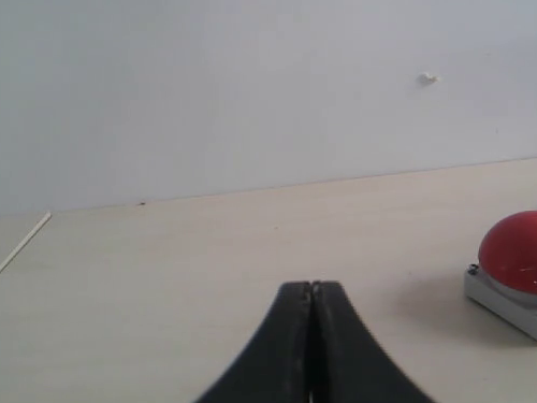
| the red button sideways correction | right: 6.7 in |
